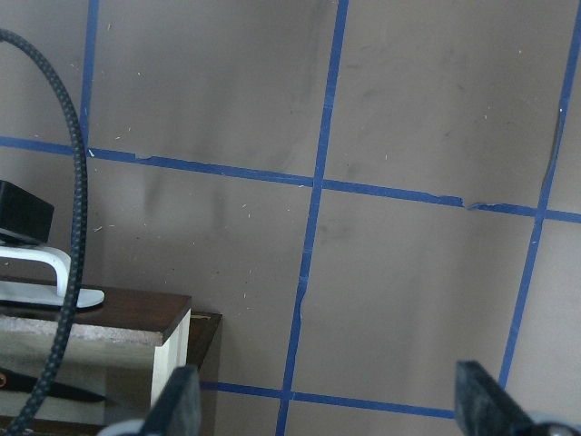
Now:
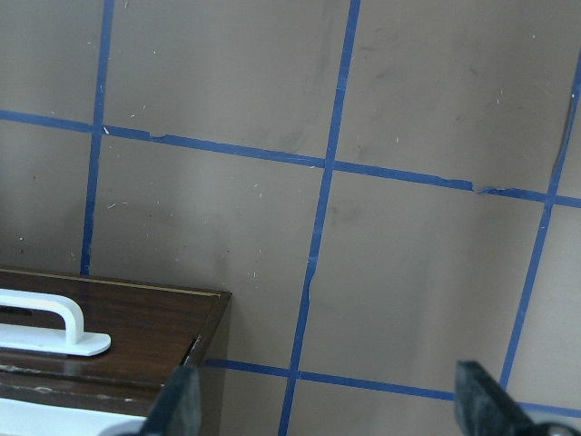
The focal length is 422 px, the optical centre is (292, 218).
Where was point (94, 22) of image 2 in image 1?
[77, 44]
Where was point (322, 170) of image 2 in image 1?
[311, 189]
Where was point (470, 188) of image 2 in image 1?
[460, 204]
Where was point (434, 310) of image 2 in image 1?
[427, 327]
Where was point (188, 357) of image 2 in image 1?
hidden
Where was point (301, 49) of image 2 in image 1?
[287, 68]
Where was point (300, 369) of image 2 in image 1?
[292, 389]
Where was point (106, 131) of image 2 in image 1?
[91, 153]
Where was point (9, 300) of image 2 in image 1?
out of view
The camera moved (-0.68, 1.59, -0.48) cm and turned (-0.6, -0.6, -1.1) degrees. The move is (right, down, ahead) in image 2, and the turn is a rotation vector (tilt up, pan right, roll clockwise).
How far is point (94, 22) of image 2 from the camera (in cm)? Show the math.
Match in image 1: (77, 44)
Lens distortion: small
With the camera's turn undone = (77, 44) rotated by (0.6, 0.6, 1.1) degrees = (85, 36)
Shift in y = 36 - 22 = 14 px
Pixels from centre = 36 - 218 = -182 px
Depth = (focal length · move down - pixels from centre · move ahead) / shift = (422 · 1.59 - (-182) · (-0.48)) / 14 = (670.98 - 87.36) / 14 = 583.62 / 14 = 41.7 cm
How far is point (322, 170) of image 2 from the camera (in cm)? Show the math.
Match in image 1: (311, 189)
Lens distortion: small
With the camera's turn undone = (311, 189) rotated by (0.6, 0.6, 1.1) degrees = (316, 185)
Shift in y = 185 - 170 = 15 px
Pixels from centre = 185 - 218 = -33 px
Depth = (focal length · move down - pixels from centre · move ahead) / shift = (422 · 1.59 - (-33) · (-0.48)) / 15 = (670.98 - 15.84) / 15 = 655.14 / 15 = 43.7 cm
